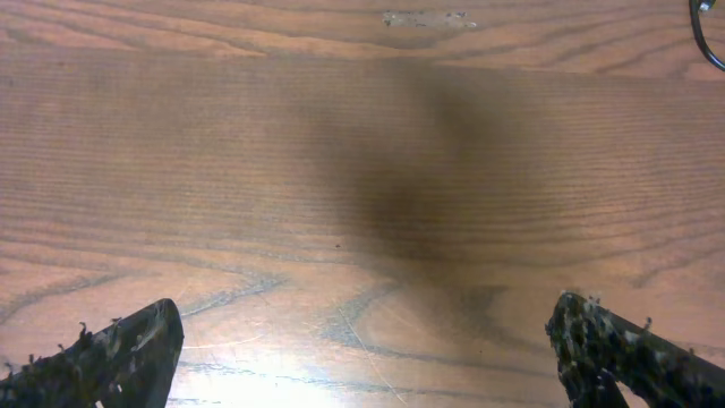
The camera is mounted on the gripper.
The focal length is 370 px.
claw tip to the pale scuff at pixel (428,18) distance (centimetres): 30.2
